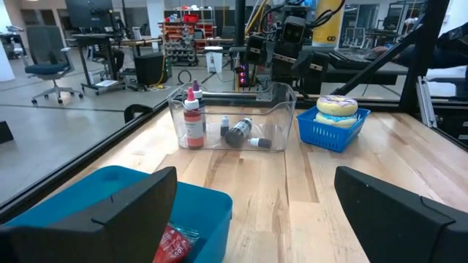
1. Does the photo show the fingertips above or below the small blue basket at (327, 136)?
Below.
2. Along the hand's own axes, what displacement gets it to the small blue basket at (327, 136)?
Right 6.7 inches, down 4.3 inches and forward 13.6 inches.
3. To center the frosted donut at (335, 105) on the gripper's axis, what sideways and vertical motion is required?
Right 7.4 inches and down 2.1 inches.
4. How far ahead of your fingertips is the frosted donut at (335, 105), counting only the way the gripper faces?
14.6 inches.
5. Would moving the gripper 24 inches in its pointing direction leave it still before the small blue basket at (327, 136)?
No.
